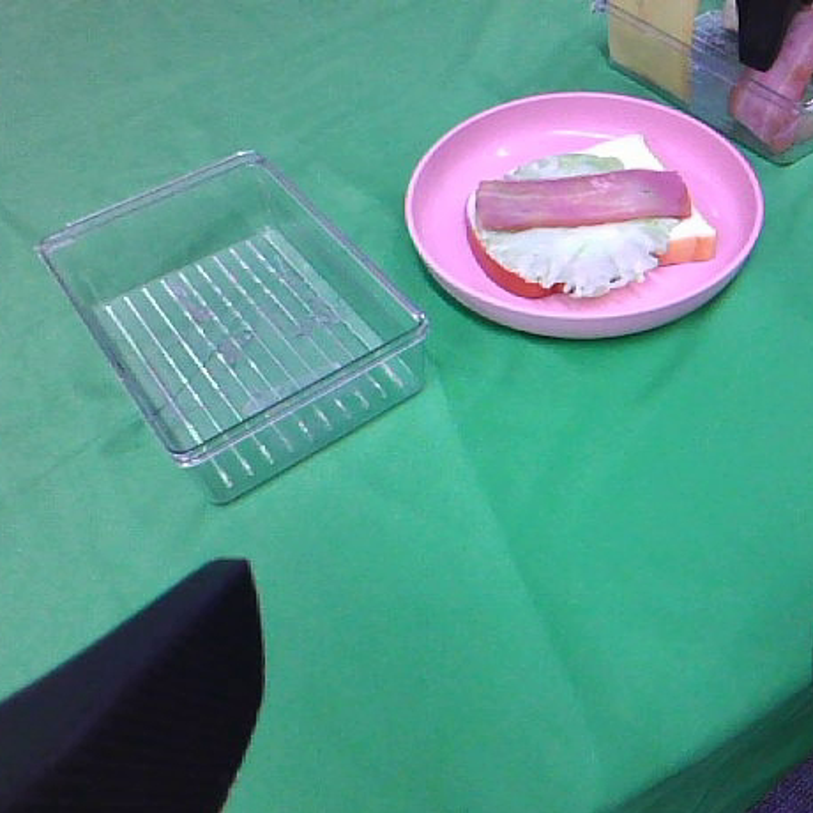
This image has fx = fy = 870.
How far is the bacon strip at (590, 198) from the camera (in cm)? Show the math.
Actual span ≈ 12.6 cm
Edges: (475, 207), (687, 191)
Apparent span = √((687 − 475)² + (207 − 191)²) = 213 px
Distance from the camera = focal length × actual span ÷ apparent span = 870 × 12.6 ÷ 213 = 51.5 cm
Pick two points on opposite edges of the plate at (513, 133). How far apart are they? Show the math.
Actual span ≈ 20.7 cm
Edges: (405, 214), (762, 214)
Apparent span = 762 − 405 = 357 px
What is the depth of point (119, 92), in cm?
65.7
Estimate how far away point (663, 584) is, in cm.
39.0
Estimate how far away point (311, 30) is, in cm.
71.3
